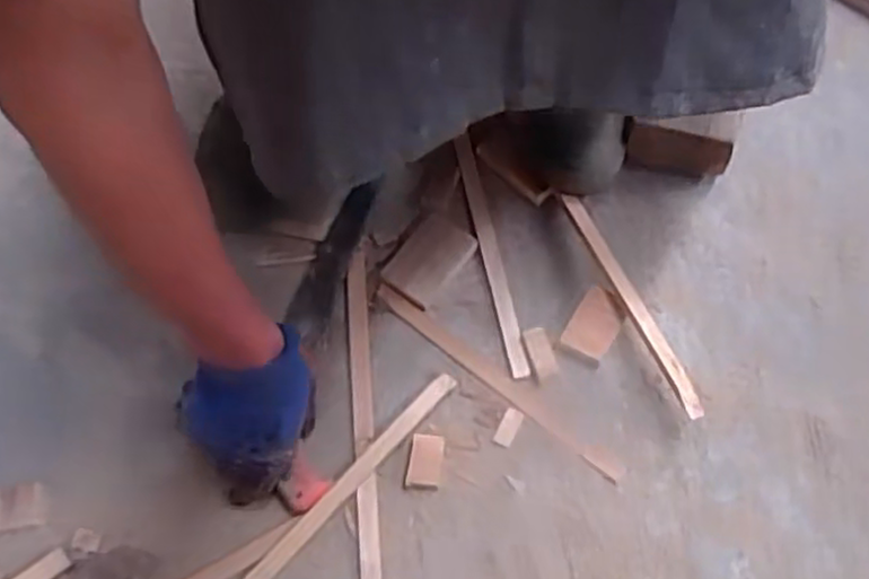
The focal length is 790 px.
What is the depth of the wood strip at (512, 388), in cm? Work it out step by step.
Opposite edges: (377, 291), (622, 477)
Actual span ≈ 27.6 cm
Apparent span = √((622 - 377)² + (477 - 291)²) = 308 px
Distance from the camera = focal length · actual span / apparent span = 790 · 27.6 / 308 = 70.8 cm
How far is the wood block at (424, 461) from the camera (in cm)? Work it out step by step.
Opposite edges: (430, 433), (421, 489)
Actual span ≈ 4.8 cm
Apparent span = √((430 - 421)² + (489 - 433)²) = 57 px
Distance from the camera = focal length · actual span / apparent span = 790 · 4.8 / 57 = 66.5 cm
